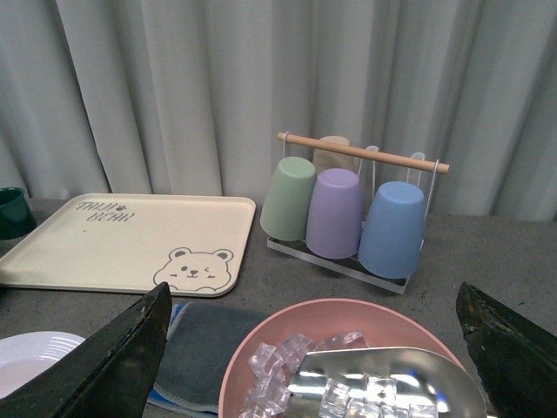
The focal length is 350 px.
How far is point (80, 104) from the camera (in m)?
0.614
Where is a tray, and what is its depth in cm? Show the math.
Location: (107, 243)
Endpoints: (21, 240), (244, 247)
Size in the image = √((244 − 21)² + (247 − 240)²) = 223 px
Actual size ≈ 38.9 cm
Distance = focal length × actual size ÷ size in the image = 350 × 38.9 ÷ 223 = 61.1 cm
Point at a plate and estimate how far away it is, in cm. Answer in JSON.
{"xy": [30, 353], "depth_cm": 38.5}
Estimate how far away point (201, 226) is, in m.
0.630
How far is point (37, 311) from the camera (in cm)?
47.1
